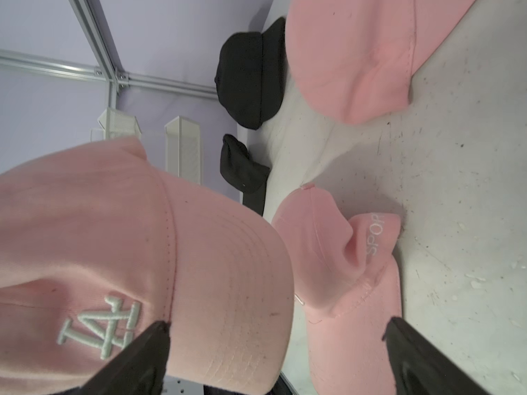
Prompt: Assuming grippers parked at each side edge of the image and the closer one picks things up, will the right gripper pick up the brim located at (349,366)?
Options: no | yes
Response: yes

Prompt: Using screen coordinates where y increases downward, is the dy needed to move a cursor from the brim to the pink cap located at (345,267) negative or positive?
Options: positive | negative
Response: negative

